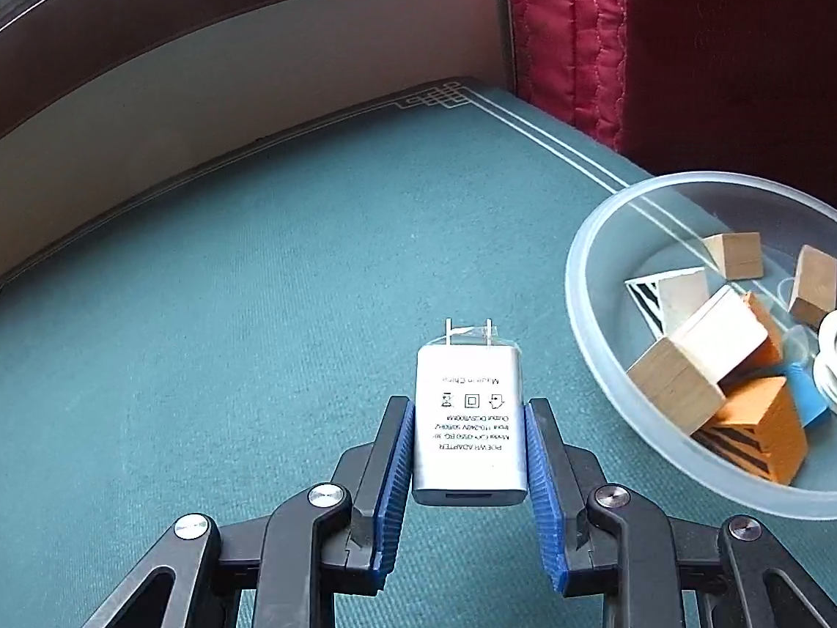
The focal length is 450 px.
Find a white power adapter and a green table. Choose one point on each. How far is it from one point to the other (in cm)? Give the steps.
White power adapter: at (470, 428), depth ≈ 11.1 cm
Green table: at (208, 309), depth ≈ 26.0 cm
Offset in the image plane ≈ 17.0 cm
Depth offset = 26.0 - 11.1 = 14.9 cm
Straight-line distance = sqrt(offset in the image plane^2 + depth offset^2) = sqrt(17.0^2 + 14.9^2) = 22.6 cm
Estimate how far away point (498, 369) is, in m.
0.121
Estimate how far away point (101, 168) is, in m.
0.365
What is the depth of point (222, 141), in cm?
43.0
